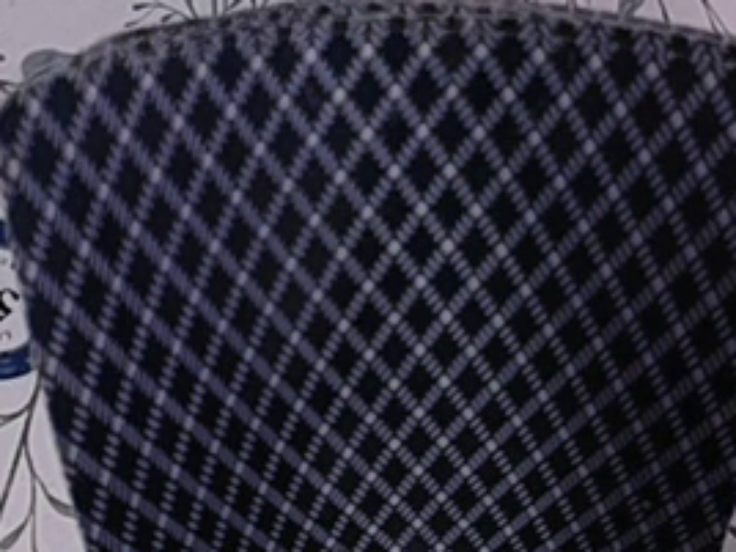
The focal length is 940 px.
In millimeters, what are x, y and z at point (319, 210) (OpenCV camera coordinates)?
(-3, -4, 55)

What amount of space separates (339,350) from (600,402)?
19mm

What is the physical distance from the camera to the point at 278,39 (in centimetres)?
5.1

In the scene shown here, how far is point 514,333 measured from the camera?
6.1cm

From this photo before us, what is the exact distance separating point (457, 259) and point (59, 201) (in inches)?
0.96

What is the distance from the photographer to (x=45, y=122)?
0.163 feet

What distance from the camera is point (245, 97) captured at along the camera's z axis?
51 mm

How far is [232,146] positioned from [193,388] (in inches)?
0.63

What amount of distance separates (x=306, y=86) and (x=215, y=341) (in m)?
0.017

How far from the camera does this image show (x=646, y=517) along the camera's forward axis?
69mm

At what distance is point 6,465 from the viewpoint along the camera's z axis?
22.3cm

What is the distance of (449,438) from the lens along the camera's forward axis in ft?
0.212

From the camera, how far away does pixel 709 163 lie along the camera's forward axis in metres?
0.057

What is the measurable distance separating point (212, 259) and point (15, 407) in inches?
7.52

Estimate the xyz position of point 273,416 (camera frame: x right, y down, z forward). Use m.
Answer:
(-0.006, 0.009, 0.060)

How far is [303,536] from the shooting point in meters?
0.066

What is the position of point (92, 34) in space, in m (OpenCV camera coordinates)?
(-0.073, -0.062, 0.233)
